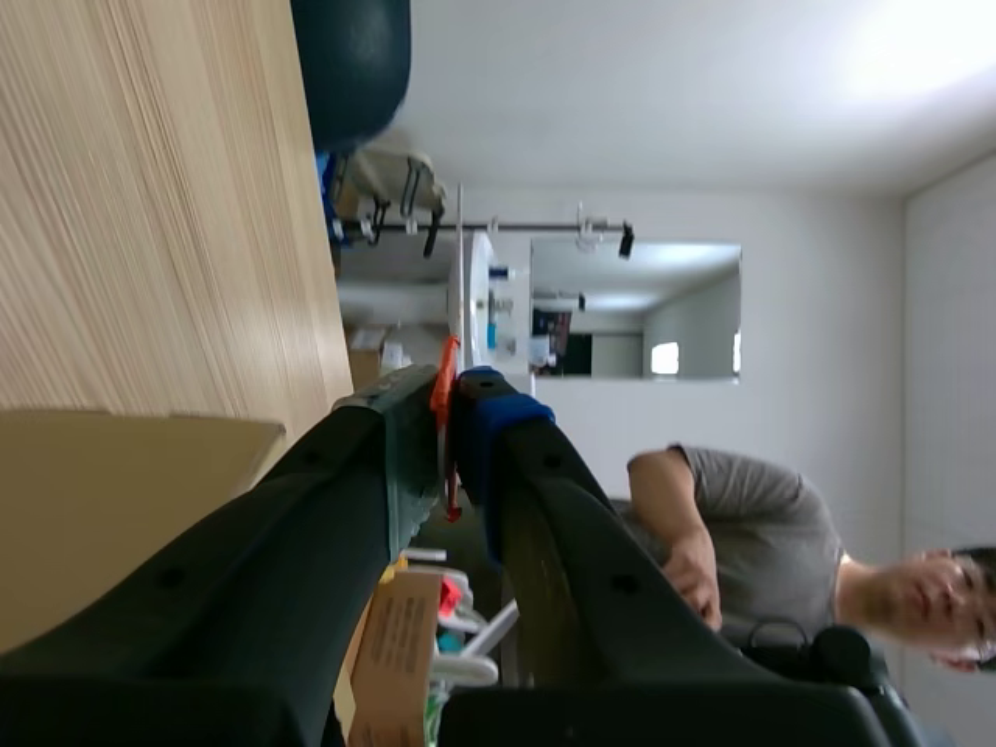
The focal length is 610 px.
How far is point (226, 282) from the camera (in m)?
0.36
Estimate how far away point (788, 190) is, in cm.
251.6
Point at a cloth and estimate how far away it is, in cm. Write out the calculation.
Position in the image: (780, 551)
Edges: (750, 458), (795, 641)
Size in pixels = √((795 − 750)² + (641 − 458)²) = 188 px
True size ≈ 30.2 cm
Distance = focal length × true size / size in pixels = 610 × 30.2 / 188 = 98.0 cm
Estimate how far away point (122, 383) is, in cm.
27.0
